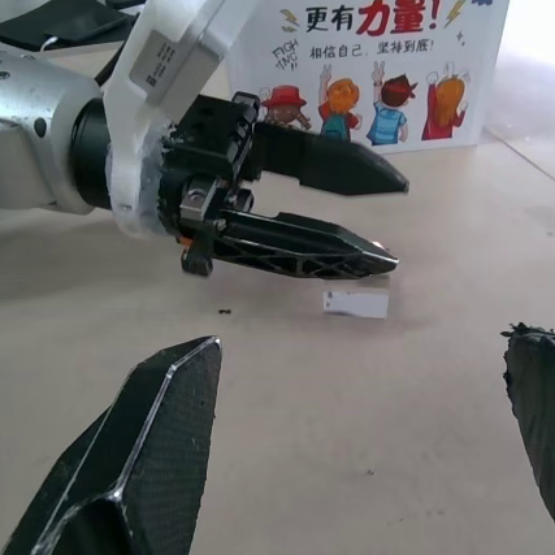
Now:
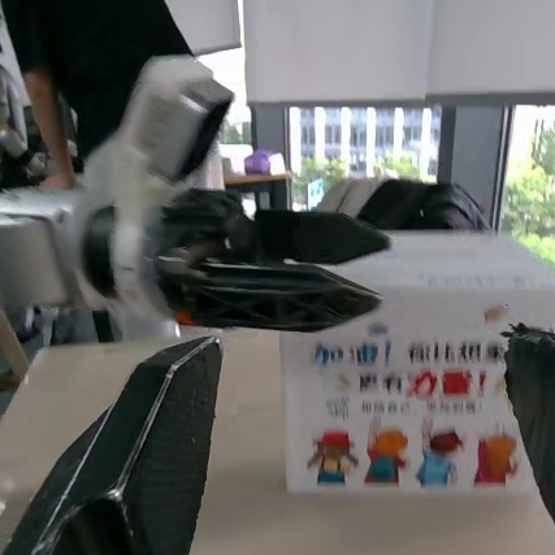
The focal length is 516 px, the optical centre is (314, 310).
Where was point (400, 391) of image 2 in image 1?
[351, 28]
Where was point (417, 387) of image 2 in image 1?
[369, 22]
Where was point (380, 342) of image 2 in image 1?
out of view
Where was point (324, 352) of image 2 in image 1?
out of view
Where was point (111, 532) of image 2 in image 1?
on the gripper
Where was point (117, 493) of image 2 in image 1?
on the gripper
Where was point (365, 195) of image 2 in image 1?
out of view
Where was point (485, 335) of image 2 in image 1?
out of view
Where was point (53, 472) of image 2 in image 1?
on the gripper
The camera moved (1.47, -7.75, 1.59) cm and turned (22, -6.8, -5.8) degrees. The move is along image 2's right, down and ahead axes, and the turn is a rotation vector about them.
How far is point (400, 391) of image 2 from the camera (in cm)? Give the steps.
Same point in image 1: (351, 28)
Lens distortion: small
Without the rotation = (351, 28) rotated by (-22, 6.8, 5.8) degrees = (422, 254)
Parallax in y = 254 - 391 = -137 px
Pixels from centre = 254 - 310 = -56 px
Depth = (focal length * move down - pixels from centre * move ahead) / parallax = (516 * (-7.75) - (-56) * 1.59) / (-137) = (-3999 - (-89.04)) / (-137) = -3909.96 / (-137) = 28.5 cm
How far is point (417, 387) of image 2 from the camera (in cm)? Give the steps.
Same point in image 1: (369, 22)
Lens distortion: small
Without the rotation = (369, 22) rotated by (-22, 6.8, 5.8) degrees = (439, 251)
Parallax in y = 251 - 387 = -136 px
Pixels from centre = 251 - 310 = -59 px
Depth = (focal length * move down - pixels from centre * move ahead) / parallax = (516 * (-7.75) - (-59) * 1.59) / (-136) = (-3999 - (-93.81)) / (-136) = -3905.19 / (-136) = 28.7 cm
